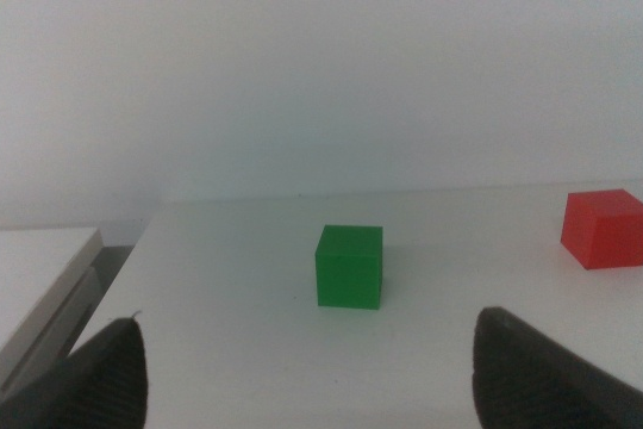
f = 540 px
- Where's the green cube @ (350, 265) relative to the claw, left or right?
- Right
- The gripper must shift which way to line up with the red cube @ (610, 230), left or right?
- Right
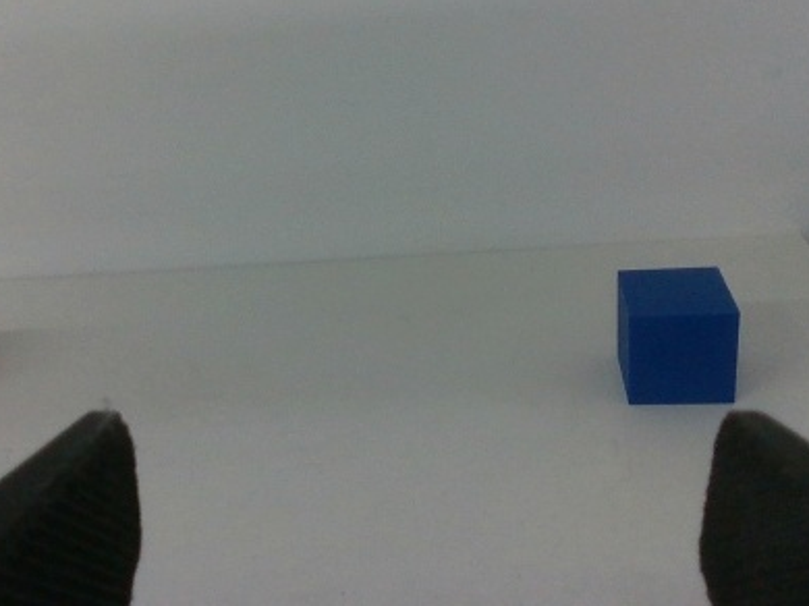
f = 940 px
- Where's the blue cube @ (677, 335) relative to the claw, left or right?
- Right
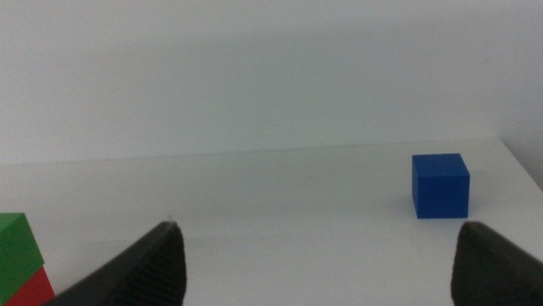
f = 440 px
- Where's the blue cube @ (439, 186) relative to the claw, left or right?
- Right
